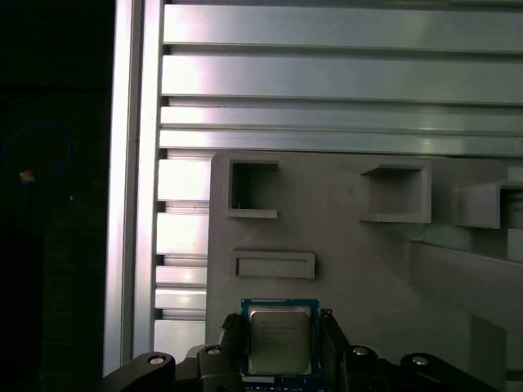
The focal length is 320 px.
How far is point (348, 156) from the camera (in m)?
0.24
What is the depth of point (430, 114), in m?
0.24
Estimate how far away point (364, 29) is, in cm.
24.4
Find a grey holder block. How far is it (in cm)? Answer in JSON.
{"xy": [493, 204], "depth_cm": 19.6}
